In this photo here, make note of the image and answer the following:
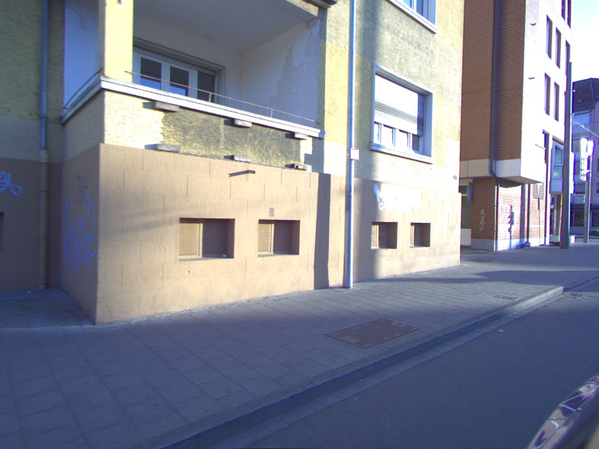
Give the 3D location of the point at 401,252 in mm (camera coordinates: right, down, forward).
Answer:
(2423, 651, 9123)

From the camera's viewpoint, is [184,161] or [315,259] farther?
[315,259]

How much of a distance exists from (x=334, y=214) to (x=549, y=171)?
70.0 feet

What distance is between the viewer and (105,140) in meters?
4.49

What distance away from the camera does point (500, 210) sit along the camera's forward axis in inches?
692

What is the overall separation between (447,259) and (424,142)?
10.5 ft

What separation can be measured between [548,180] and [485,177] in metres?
7.72

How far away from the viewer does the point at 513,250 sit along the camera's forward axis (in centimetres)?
1722

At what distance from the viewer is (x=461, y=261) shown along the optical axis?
11.4 m

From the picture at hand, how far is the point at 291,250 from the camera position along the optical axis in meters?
6.90

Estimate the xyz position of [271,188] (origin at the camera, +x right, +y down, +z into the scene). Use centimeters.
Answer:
(-49, -59, 629)

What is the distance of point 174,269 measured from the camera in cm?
511

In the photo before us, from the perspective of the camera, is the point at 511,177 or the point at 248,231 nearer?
the point at 248,231

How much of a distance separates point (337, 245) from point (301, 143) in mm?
2100

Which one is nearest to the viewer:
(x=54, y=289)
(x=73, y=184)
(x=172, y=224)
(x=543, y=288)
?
(x=172, y=224)

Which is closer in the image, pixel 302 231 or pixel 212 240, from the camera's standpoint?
pixel 212 240

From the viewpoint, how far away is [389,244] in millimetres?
9135

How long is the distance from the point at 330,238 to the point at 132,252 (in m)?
3.85

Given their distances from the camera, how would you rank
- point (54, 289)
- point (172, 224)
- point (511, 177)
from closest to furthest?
1. point (172, 224)
2. point (54, 289)
3. point (511, 177)

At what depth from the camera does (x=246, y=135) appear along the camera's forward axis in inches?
235

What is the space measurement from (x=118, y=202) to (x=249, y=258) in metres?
2.24

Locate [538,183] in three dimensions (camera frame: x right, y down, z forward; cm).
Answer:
(1324, -220, 2169)

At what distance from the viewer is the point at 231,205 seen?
5738mm
